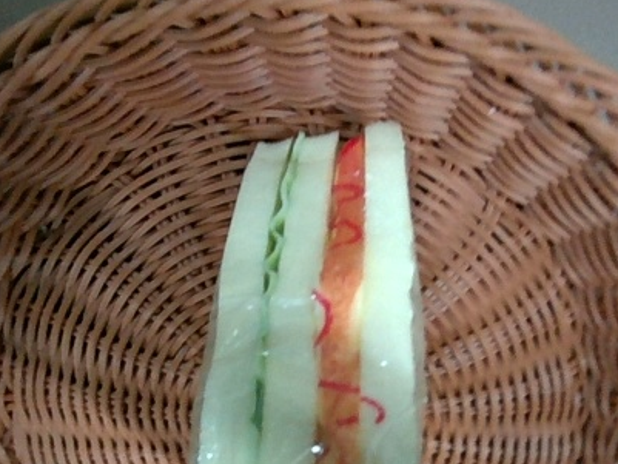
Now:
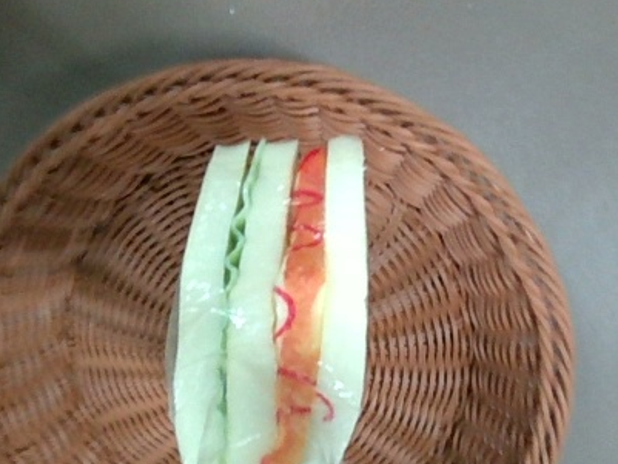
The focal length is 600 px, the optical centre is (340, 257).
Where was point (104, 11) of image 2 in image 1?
out of view
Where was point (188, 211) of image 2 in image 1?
[184, 208]
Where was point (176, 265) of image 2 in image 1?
[165, 287]
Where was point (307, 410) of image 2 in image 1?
moved
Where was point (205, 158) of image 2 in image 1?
[211, 130]
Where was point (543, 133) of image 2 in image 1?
out of view
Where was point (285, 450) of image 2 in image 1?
moved
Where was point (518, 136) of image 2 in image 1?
out of view
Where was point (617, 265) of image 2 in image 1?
out of view
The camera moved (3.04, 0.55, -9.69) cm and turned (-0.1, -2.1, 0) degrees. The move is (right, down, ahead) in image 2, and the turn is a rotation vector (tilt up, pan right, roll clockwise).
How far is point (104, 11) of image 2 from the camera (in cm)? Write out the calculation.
Same point in image 1: out of view, so can't triangulate
Estimated depth ≈ 29.4 cm
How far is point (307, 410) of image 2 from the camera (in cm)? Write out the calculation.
Same point in image 1: it moved, so can't triangulate
Estimated depth ≈ 14.4 cm
